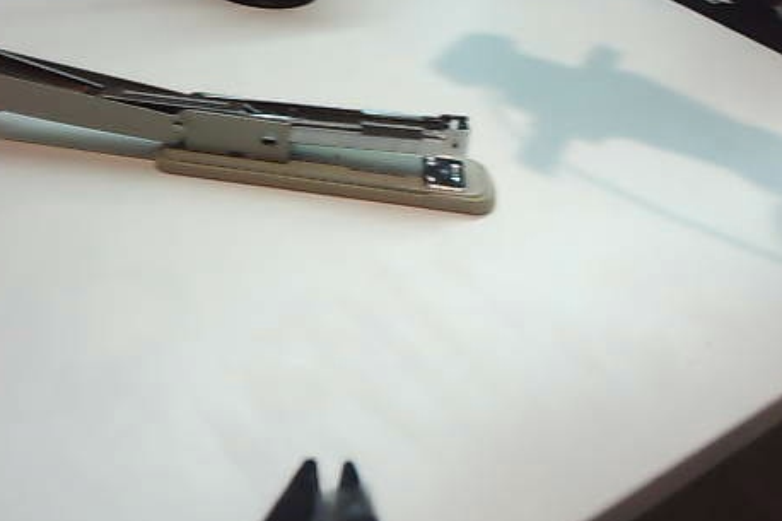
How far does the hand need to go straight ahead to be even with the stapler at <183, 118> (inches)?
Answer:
10.2 in
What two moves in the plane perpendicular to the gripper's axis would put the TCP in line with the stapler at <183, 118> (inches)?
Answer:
left: 3.7 in and down: 2.7 in
